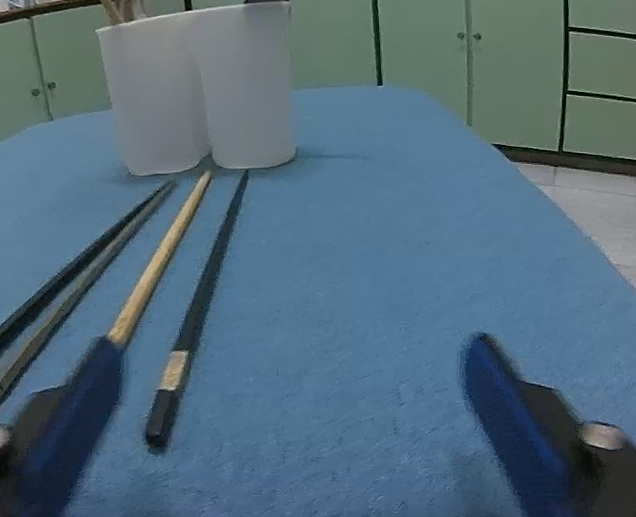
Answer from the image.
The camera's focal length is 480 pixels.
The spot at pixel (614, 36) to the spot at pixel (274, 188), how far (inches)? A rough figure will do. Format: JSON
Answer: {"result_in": 64}
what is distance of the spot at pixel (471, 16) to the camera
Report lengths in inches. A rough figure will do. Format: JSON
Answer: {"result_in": 60}
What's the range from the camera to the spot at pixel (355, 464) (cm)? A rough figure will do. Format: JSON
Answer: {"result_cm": 13}
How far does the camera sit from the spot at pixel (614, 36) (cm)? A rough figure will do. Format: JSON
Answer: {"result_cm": 131}
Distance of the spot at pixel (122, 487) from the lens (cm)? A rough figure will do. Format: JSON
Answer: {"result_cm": 12}
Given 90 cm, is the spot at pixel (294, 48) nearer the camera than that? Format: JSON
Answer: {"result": false}
